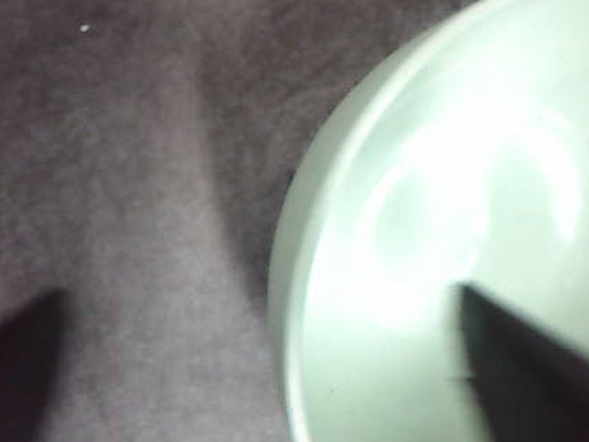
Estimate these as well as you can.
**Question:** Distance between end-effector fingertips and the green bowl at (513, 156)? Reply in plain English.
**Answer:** 9.0cm in a straight line.

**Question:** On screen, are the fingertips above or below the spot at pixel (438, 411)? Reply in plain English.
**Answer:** The fingertips appear above the spot at pixel (438, 411) in the photo.

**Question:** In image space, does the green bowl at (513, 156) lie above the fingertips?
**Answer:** Yes.

